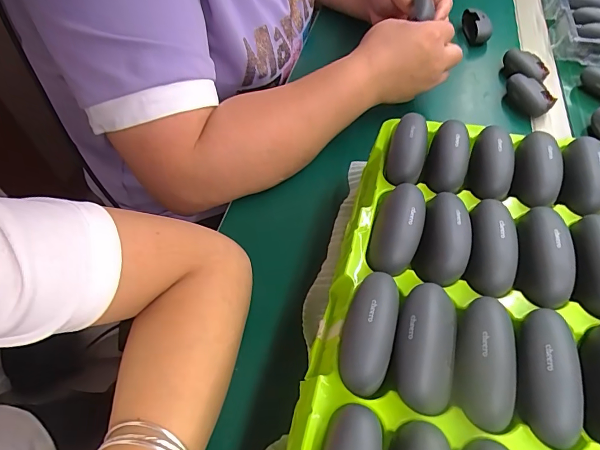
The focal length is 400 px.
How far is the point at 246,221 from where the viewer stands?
0.415 meters

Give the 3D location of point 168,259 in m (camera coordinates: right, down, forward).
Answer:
(-0.089, 0.024, 0.271)

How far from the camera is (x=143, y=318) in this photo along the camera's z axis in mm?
272

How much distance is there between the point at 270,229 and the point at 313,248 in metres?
0.058

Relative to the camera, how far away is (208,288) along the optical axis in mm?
275

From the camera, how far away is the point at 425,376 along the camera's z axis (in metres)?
0.200

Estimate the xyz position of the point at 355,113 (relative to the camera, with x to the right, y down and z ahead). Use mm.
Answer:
(58, -117, 418)

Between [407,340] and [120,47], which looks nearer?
[407,340]

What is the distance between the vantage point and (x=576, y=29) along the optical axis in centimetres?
50.2

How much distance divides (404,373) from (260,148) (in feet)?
0.772

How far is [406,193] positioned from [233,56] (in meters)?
0.275

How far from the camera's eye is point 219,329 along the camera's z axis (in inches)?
10.58

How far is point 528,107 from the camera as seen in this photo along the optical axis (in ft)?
1.449

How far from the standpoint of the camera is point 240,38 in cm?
42.8

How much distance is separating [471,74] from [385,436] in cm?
48.5

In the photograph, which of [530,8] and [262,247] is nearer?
[262,247]

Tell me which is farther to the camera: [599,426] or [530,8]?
[530,8]

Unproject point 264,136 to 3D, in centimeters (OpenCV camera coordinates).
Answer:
(-3.2, -8.0, 36.3)

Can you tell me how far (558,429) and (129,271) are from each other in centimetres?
24.8

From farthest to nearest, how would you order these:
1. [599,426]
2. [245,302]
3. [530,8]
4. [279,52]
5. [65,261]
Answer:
[530,8] → [279,52] → [245,302] → [65,261] → [599,426]

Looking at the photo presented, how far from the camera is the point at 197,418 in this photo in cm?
24.6

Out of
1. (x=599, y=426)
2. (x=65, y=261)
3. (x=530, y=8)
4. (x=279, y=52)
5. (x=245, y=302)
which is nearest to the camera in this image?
(x=599, y=426)

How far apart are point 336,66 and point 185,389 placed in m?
0.319
